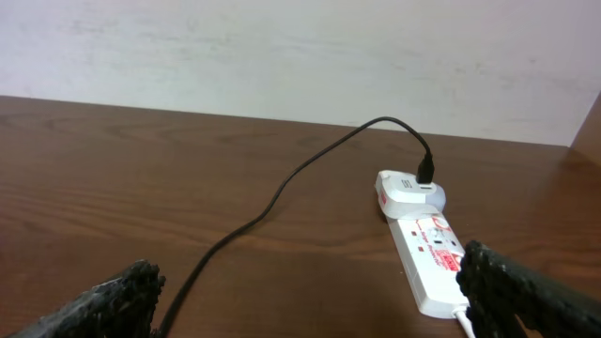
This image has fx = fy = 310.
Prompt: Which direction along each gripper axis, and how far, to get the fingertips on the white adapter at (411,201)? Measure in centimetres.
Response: You'd move 12.1 centimeters right, 9.8 centimeters down and 21.1 centimeters forward.

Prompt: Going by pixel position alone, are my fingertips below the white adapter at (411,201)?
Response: Yes.

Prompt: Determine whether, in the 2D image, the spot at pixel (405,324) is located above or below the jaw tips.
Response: The spot at pixel (405,324) appears below the jaw tips in the 2D image.

